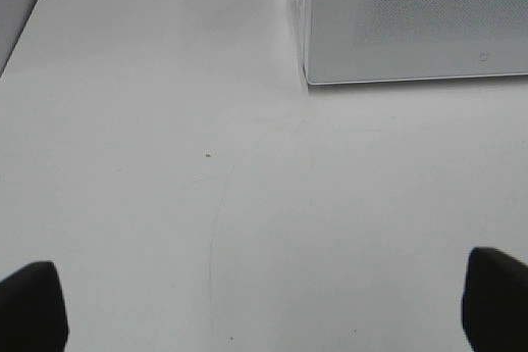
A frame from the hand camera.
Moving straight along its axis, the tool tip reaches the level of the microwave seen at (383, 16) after forty centimetres.
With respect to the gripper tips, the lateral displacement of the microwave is twelve centimetres right.
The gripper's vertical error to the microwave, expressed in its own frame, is four centimetres up.
